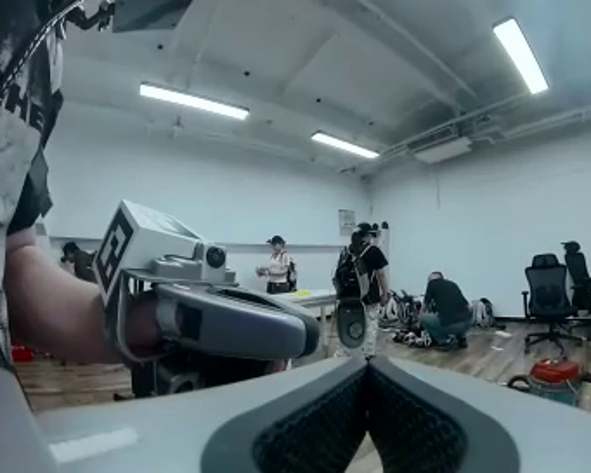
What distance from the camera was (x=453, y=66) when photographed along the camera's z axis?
8.629 feet

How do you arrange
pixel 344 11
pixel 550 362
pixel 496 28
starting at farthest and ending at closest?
pixel 344 11 > pixel 496 28 > pixel 550 362

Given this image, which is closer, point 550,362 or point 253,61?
point 550,362

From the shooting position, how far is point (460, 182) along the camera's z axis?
3.90m

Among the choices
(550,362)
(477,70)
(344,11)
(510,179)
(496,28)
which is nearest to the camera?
(550,362)

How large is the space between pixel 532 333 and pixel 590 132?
115.62 inches

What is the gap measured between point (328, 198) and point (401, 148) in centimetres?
179.4

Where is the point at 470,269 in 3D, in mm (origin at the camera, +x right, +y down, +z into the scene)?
(2841, 572, 3665)

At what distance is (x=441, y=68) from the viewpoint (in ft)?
8.75

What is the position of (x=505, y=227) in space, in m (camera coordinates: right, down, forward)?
(3.150, -0.127, 3.160)

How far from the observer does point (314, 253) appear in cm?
513.0

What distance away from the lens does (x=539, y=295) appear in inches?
85.91

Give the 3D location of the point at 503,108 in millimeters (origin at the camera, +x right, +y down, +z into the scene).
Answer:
(2908, -1928, 2785)

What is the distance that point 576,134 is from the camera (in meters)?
2.16

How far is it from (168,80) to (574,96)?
5.31m

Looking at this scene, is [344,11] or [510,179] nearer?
[344,11]

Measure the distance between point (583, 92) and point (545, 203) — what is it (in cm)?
171.1

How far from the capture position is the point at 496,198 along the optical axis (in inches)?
129.94

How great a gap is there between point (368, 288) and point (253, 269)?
9.100 feet

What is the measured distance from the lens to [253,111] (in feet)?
12.35

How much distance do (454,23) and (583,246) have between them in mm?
3306

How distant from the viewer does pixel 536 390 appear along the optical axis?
0.93m

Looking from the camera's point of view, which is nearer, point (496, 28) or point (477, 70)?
point (496, 28)
